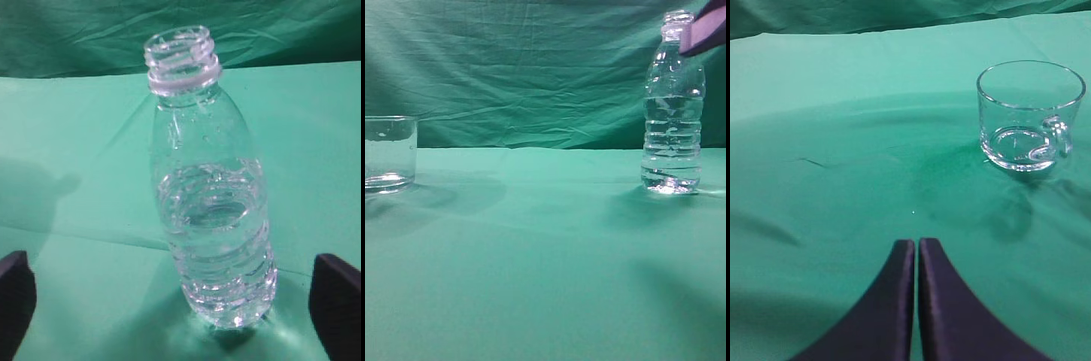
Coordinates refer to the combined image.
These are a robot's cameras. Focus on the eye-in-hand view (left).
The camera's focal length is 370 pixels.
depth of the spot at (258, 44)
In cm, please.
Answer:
53.2cm
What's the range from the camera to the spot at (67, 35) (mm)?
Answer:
643mm
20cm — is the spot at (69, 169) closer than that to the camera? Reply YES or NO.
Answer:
NO
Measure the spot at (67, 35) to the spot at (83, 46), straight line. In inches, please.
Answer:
1.3in
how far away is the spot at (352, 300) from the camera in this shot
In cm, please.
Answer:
9.6cm
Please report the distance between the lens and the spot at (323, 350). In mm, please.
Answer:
218mm
